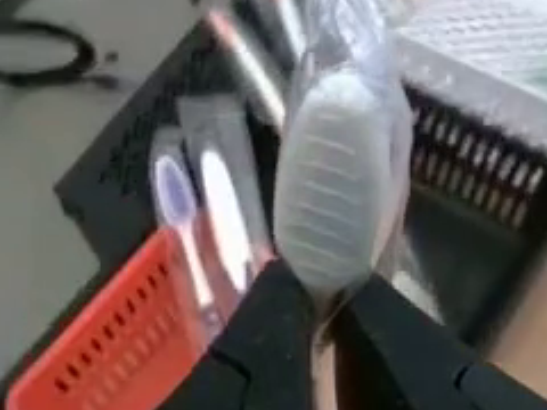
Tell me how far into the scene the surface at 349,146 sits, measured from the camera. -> 9.1 cm
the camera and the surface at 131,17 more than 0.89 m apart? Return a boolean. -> True
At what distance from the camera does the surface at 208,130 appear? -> 30.6 cm
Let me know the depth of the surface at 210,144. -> 30.3 cm
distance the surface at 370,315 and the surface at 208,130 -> 22.6 cm
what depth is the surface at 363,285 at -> 9.6 cm
